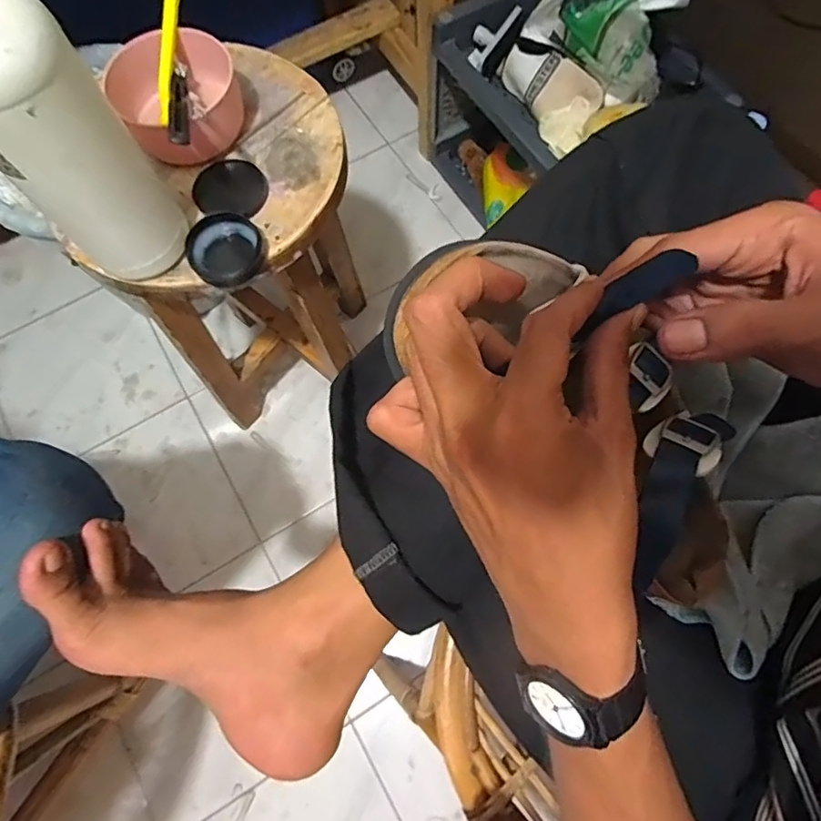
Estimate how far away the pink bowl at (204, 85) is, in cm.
47.9
